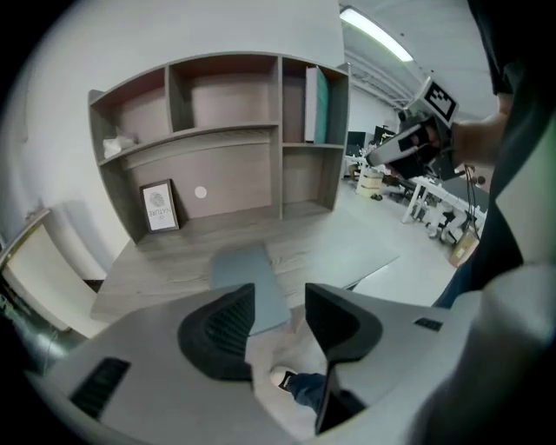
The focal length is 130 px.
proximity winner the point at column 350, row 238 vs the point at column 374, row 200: The point at column 350, row 238
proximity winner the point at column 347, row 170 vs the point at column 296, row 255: The point at column 296, row 255
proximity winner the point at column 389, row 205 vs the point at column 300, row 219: The point at column 300, row 219
